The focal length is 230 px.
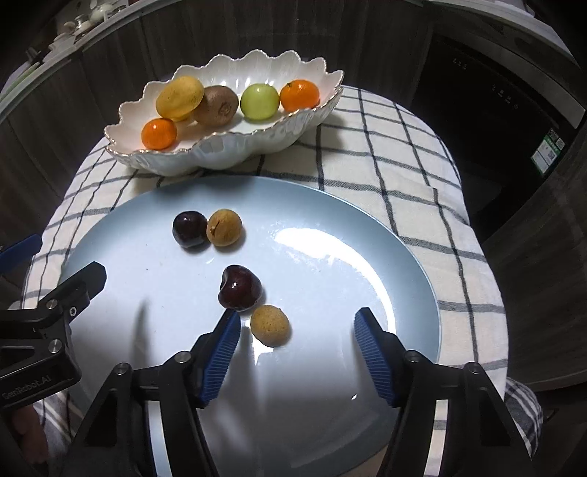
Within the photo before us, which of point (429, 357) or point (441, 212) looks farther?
point (441, 212)

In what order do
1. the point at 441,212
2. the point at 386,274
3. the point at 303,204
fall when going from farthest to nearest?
1. the point at 441,212
2. the point at 303,204
3. the point at 386,274

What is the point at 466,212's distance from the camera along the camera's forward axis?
199 mm

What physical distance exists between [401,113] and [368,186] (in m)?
0.207

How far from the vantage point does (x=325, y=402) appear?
0.117m

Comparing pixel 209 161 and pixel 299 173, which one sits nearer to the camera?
pixel 209 161

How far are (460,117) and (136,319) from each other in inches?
29.48

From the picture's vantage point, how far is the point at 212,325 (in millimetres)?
140

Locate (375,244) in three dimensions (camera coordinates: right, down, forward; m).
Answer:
(0.056, -0.006, 0.155)

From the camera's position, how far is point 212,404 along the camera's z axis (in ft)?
0.372

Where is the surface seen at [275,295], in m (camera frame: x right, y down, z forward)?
(-0.015, 0.029, 0.151)

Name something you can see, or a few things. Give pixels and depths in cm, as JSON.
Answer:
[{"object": "blue plate", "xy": [367, 257], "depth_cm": 15.7}]

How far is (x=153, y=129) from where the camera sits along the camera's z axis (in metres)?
0.193

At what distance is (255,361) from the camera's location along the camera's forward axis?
129 mm

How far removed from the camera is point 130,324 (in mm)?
134

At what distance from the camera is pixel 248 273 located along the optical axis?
13.4 centimetres

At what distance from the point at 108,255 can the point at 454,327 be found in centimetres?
30.5
